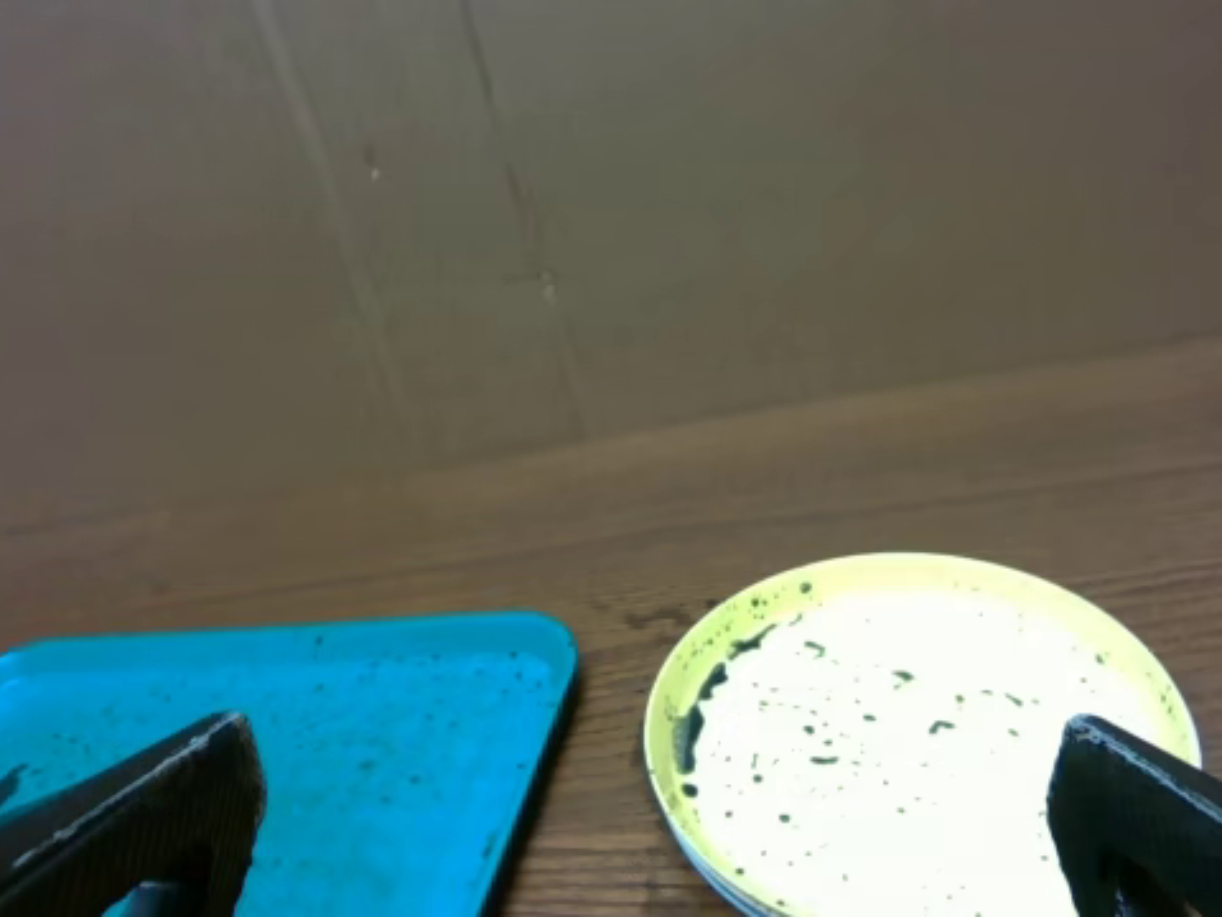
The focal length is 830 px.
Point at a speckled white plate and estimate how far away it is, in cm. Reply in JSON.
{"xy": [871, 689], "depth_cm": 32.7}
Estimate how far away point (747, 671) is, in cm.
35.1
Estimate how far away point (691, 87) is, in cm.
51.9
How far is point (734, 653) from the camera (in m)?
0.360
